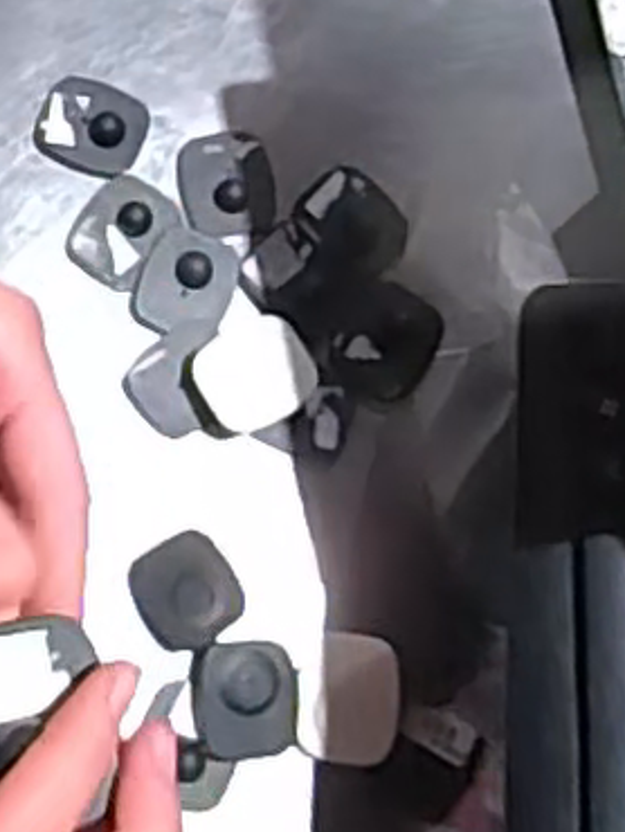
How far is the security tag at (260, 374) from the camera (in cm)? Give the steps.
Edges: (198, 411), (310, 355)
Actual span ≈ 5.2 cm
Apparent span = √((310 - 198)² + (411 - 355)²) = 125 px
Focal length ≈ 1430 px
Depth = focal length · actual span / apparent span = 1430 · 5.2 / 125 = 59.5 cm
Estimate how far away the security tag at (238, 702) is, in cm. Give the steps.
Edges: (244, 641), (244, 762)
Actual span ≈ 4.7 cm
Apparent span = 762 - 641 = 121 px
Depth = focal length · actual span / apparent span = 1430 · 4.7 / 121 = 55.5 cm
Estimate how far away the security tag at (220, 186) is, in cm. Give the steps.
Edges: (226, 131), (226, 240)
Actual span ≈ 4.8 cm
Apparent span = 240 - 131 = 109 px
Depth = focal length · actual span / apparent span = 1430 · 4.8 / 109 = 63.0 cm
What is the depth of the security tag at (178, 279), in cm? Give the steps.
Edges: (205, 234), (163, 334)
Actual span ≈ 4.6 cm
Apparent span = √((205 - 163)² + (334 - 234)²) = 108 px
Depth = focal length · actual span / apparent span = 1430 · 4.6 / 108 = 60.9 cm
